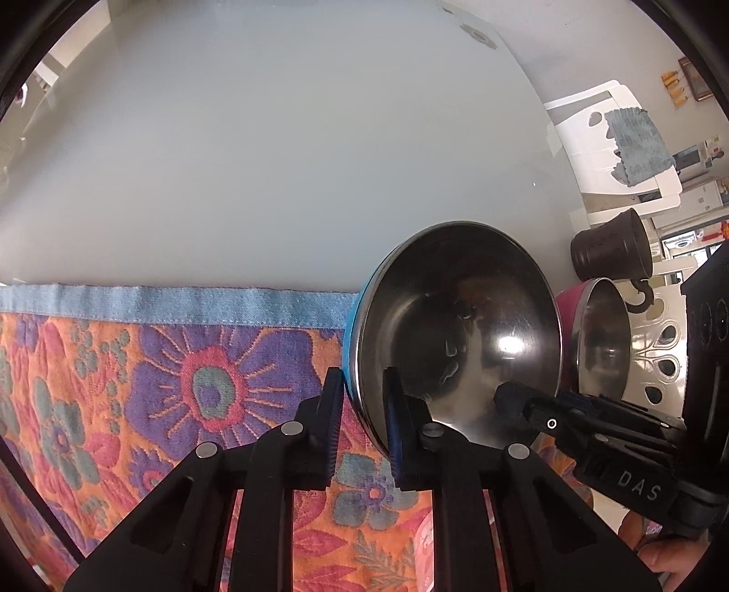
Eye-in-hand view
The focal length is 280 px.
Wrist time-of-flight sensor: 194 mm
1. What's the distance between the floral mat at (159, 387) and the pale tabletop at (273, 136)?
177 millimetres
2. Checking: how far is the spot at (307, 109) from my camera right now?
176 millimetres
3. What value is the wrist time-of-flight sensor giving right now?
194 mm
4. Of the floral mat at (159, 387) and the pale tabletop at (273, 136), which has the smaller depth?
the floral mat
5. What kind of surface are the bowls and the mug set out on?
A pale tabletop with a colourful cloth
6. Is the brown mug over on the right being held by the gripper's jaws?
No, the gripper's jaws are at the rim of a bowl instead.
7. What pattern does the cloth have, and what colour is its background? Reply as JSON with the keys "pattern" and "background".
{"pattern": "floral", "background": "orange"}
